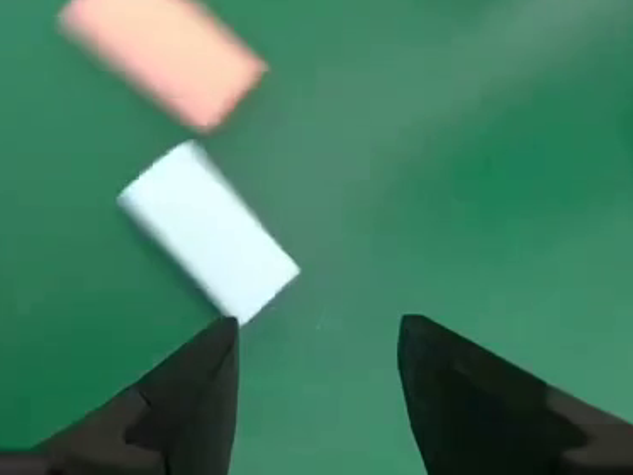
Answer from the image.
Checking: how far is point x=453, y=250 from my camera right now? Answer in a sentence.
It's 23.6 centimetres away.
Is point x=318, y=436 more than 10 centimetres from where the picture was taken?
yep
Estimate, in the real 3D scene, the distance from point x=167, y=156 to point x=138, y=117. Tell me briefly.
Looks like 2.7 centimetres.
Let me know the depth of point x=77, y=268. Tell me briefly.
About 18.8 centimetres from the camera.
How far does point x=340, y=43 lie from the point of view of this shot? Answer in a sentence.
The depth is 22.8 centimetres.
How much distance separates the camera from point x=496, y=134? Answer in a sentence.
I'd say 24.8 centimetres.
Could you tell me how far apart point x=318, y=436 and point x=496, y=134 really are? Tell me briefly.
Approximately 14.8 centimetres.
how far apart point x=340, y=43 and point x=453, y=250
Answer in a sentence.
They're about 9.8 centimetres apart.
